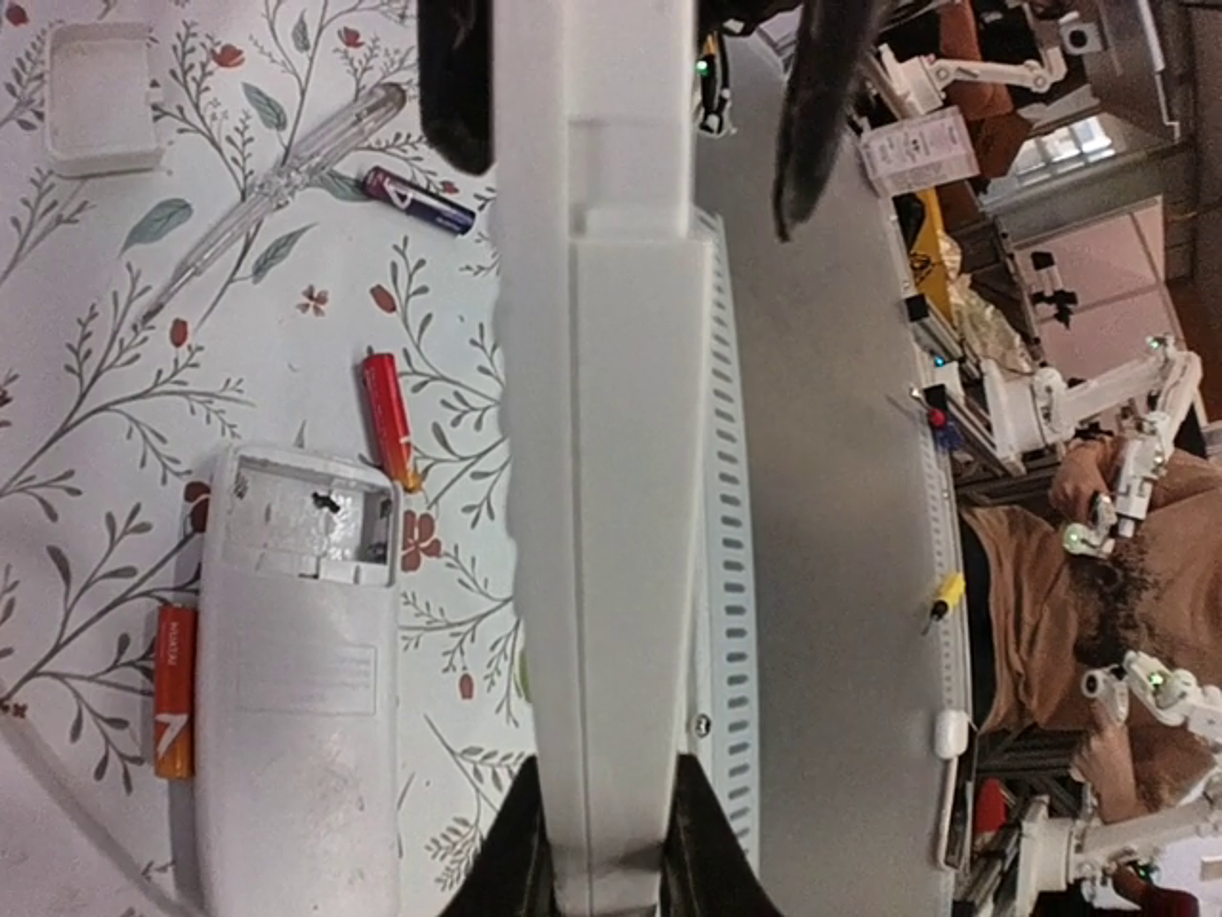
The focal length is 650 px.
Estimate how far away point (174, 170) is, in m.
0.15
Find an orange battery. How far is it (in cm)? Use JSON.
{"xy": [176, 621], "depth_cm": 13.0}
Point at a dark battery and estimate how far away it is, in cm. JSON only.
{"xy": [384, 186], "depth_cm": 20.3}
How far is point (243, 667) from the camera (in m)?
0.13
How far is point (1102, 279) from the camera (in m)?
2.73
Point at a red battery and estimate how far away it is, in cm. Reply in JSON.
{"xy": [379, 371], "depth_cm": 18.9}
